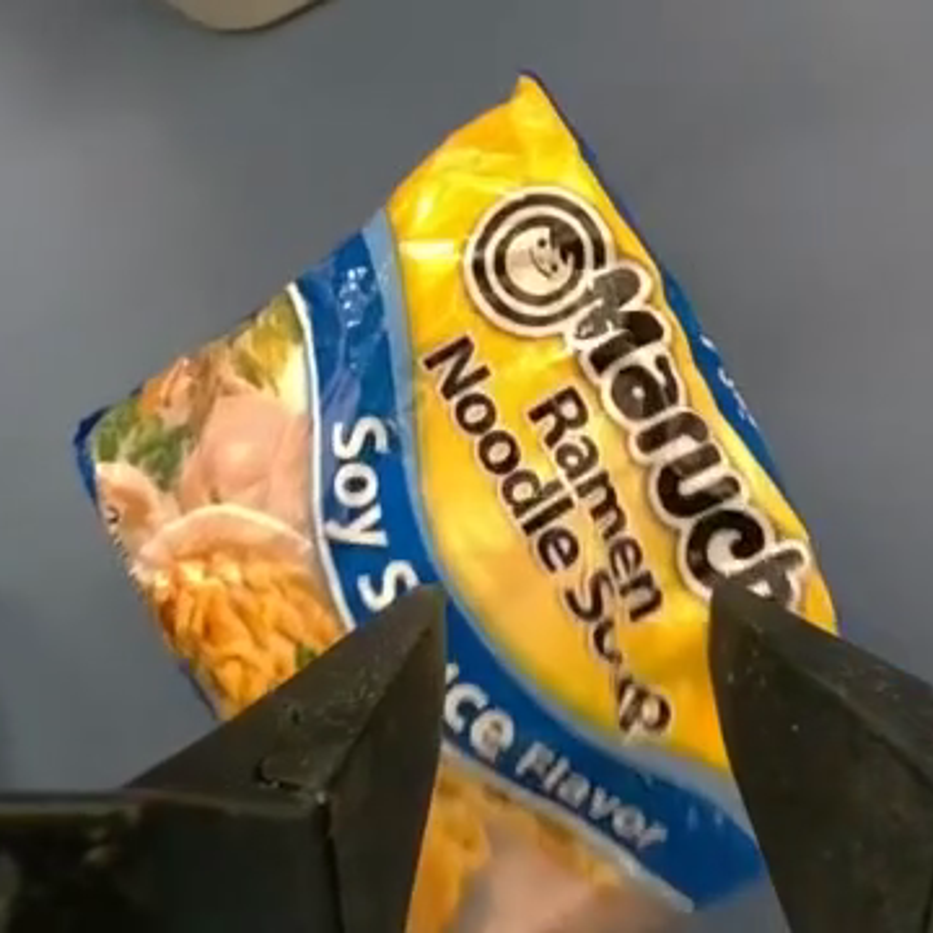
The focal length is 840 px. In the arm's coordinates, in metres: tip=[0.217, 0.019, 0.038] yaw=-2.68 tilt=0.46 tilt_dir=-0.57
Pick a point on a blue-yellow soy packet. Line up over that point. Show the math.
Blue-yellow soy packet: at (444, 561)
Spot straight below the gripper: (593, 610)
Error right in the image ≈ -0.022 m
Error up in the image ≈ 0.008 m
Image right, in the arm's axes = (cos(yaw), sin(yaw)) = (cos(-2.68), sin(-2.68)) = (-0.895, -0.445)
Image up, in the arm's axes = (-sin(yaw), cos(yaw)) = (0.445, -0.895)
Move = error right × image right + error up × image up = -0.022 × (-0.895, -0.445) + 0.008 × (0.445, -0.895) = (0.023, 0.003) m
Target = tip + move = (0.217, 0.019) + (0.023, 0.003) = (0.240, 0.022) m
Distance to move = √(0.023² + 0.003²) = 0.023 m
Already lined up (within 0.02 m)? 0.023 ≥ 0.02, so no
